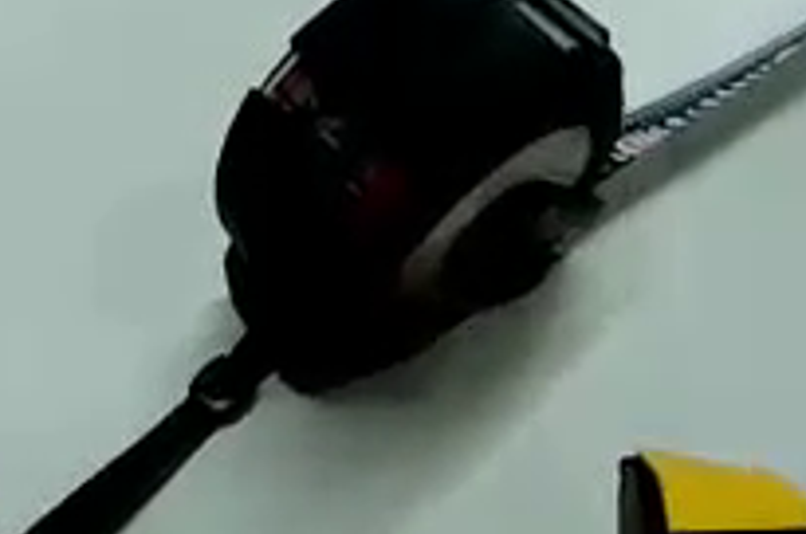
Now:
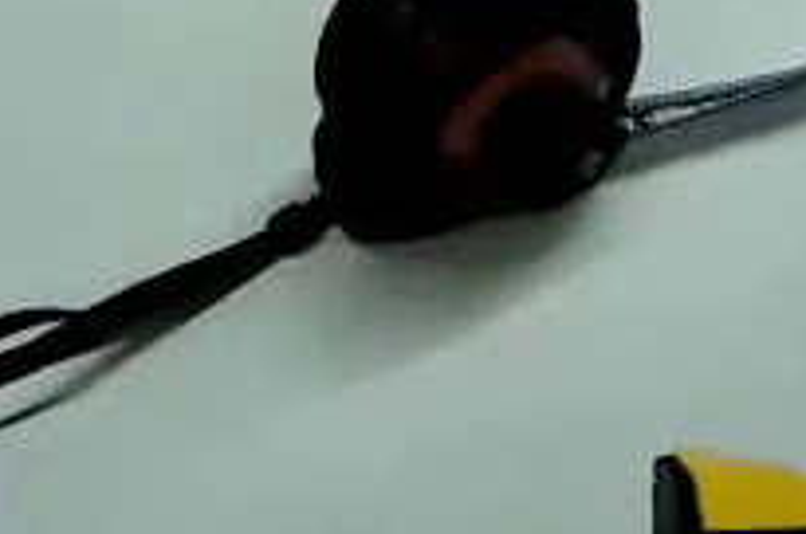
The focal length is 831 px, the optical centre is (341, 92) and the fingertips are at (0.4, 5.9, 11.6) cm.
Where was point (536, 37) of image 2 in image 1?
[510, 148]
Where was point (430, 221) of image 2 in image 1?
[390, 354]
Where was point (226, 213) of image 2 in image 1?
[140, 380]
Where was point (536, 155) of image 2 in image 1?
[506, 255]
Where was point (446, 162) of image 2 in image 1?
[407, 300]
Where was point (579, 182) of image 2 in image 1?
[554, 258]
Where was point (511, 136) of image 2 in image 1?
[476, 248]
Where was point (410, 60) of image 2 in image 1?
[351, 200]
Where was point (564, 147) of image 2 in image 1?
[537, 237]
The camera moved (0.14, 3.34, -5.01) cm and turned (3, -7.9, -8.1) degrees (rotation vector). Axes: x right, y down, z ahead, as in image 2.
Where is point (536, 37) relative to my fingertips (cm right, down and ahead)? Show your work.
Same point in image 1: (510, 148)
Lens distortion: small
Corrected for the turn = (510, 148) rotated by (-3, 7.9, 8.1) degrees = (621, 227)
Disparity in y = 227 - 37 = 190 px
Pixels from centre = 227 - 92 = 135 px
Depth = (focal length · move down - pixels from centre · move ahead) / disparity = (831 · 3.34 - 135 · (-5.01)) / 190 = (2775.54 - (-676.35)) / 190 = 3451.89 / 190 = 18.2 cm
Right of the camera = (x - centre x) · depth / focal length = (536 - 341) · 18.2 / 831 = 4.3 cm
Down from the camera = (y - centre y) · depth / focal length = (37 - 92) · 18.2 / 831 = -1.2 cm
Offset = (right, down, depth) - fingertips = (4.3, -1.2, 18.2) - (0.4, 5.9, 11.6) = (3.9, -7.1, 6.6) cm
Is that point where the fingertips would close? no
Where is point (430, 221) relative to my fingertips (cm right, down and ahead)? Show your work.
Same point in image 1: (390, 354)
Lens distortion: small
Corrected for the turn = (390, 354) rotated by (-3, 7.9, 8.1) degrees = (466, 420)
Disparity in y = 420 - 221 = 199 px
Pixels from centre = 420 - 92 = 328 px
Depth = (focal length · move down - pixels from centre · move ahead) / disparity = (831 · 3.34 - 328 · (-5.01)) / 199 = (2775.54 - (-1643.28)) / 199 = 4418.82 / 199 = 22.2 cm
Right of the camera = (x - centre x) · depth / focal length = (430 - 341) · 22.2 / 831 = 2.4 cm
Down from the camera = (y - centre y) · depth / focal length = (221 - 92) · 22.2 / 831 = 3.4 cm
Offset = (right, down, depth) - fingertips = (2.4, 3.4, 22.2) - (0.4, 5.9, 11.6) = (2.0, -2.5, 10.6) cm
Is that point where the fingertips would close? no
